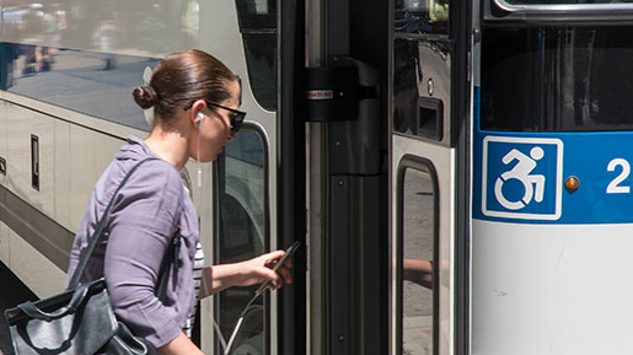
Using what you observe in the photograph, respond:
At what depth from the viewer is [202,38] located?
14.3ft

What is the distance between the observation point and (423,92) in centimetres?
331

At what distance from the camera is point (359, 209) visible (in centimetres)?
384

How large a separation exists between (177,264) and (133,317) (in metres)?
0.20

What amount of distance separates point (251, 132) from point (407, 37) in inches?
31.4

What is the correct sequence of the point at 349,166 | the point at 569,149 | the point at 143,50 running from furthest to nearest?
the point at 143,50, the point at 349,166, the point at 569,149

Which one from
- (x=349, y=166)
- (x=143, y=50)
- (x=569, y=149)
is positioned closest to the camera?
(x=569, y=149)

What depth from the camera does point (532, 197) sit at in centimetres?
314

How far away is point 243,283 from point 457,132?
2.46 feet

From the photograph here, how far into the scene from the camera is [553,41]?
311 cm

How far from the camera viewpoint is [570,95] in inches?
122

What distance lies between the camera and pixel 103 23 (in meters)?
5.84

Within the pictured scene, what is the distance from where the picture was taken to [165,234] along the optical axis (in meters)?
3.01

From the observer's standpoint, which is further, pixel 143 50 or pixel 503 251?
pixel 143 50

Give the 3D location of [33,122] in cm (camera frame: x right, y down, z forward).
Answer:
(-150, -30, 726)

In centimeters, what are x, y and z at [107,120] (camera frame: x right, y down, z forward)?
(-87, -24, 571)

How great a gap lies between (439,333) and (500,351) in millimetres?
151

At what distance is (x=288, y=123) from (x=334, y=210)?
0.27 meters

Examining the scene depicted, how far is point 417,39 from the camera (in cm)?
332

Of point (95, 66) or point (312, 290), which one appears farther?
point (95, 66)

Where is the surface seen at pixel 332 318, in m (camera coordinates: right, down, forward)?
(0.04, 0.39, 3.87)

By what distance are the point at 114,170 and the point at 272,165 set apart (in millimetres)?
872

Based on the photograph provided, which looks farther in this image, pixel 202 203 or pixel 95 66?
pixel 95 66
